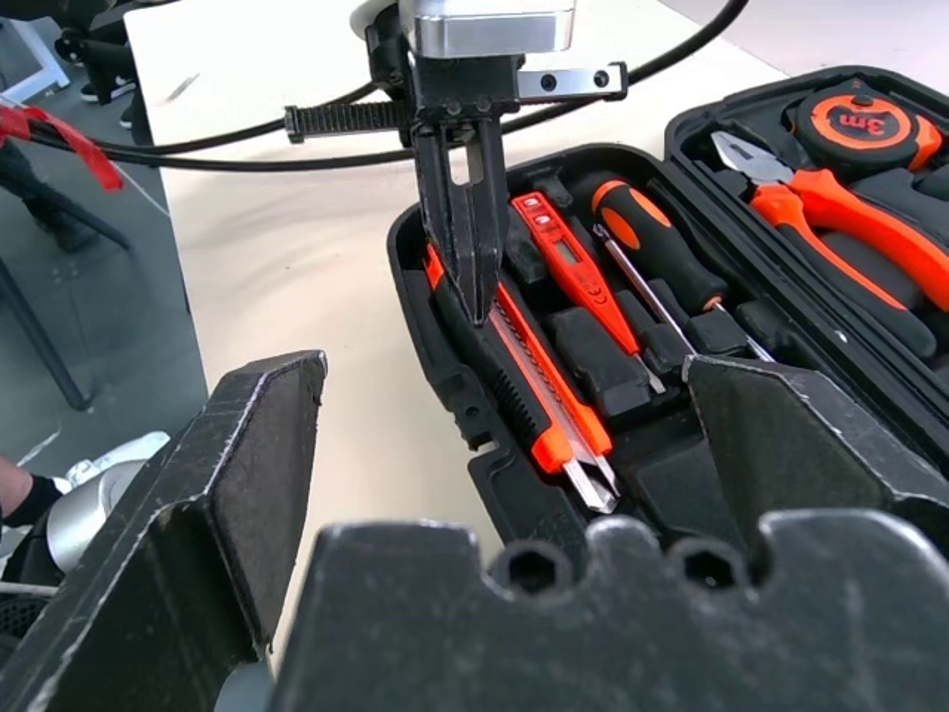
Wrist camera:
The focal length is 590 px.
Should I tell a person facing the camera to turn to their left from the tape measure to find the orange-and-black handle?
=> no
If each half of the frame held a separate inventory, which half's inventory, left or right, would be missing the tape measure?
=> left
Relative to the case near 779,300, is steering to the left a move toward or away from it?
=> away from
